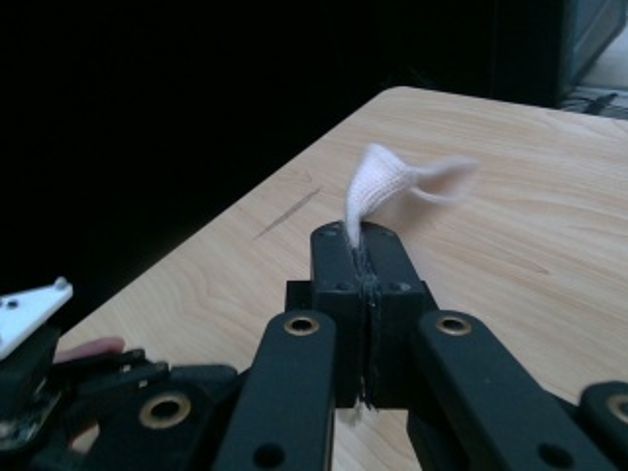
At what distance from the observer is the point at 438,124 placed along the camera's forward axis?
0.453 meters

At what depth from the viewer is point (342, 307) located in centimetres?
8.1

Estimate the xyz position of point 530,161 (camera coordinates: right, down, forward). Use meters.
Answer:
(0.188, -0.064, 0.367)

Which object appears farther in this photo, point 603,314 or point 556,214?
point 556,214

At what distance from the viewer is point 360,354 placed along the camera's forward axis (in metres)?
0.082

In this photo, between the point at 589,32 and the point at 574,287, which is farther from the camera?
the point at 589,32

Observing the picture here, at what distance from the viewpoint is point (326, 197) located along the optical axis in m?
0.424

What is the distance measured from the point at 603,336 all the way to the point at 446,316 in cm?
22.6

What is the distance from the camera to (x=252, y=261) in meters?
0.388

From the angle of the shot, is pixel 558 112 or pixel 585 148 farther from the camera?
pixel 558 112

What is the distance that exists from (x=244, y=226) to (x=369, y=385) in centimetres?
36.1

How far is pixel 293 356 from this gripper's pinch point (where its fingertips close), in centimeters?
5.1

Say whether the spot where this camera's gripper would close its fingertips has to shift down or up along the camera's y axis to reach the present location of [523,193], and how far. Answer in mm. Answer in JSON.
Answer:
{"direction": "up", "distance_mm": 41}

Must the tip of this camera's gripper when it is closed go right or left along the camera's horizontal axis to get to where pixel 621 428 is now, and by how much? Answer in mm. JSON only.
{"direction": "right", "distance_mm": 28}

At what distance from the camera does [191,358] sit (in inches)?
13.01

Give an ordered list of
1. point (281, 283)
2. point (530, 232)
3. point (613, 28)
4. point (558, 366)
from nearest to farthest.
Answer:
point (558, 366)
point (530, 232)
point (281, 283)
point (613, 28)

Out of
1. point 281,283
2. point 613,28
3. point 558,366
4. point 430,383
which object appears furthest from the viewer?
point 613,28

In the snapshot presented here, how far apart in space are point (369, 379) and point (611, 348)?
8.81 inches

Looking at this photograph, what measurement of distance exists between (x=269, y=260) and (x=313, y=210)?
0.222ft

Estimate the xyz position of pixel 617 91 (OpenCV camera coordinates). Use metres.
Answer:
(1.093, -0.520, 1.517)

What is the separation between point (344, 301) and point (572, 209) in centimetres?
30.3

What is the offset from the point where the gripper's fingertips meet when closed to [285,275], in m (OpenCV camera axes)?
(-0.034, 0.028, 0.250)

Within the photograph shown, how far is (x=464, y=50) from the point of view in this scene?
3.944ft

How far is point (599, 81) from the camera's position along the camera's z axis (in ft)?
5.196

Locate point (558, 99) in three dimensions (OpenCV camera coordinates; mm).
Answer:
(746, -417, 1289)

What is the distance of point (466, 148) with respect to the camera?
41.0cm
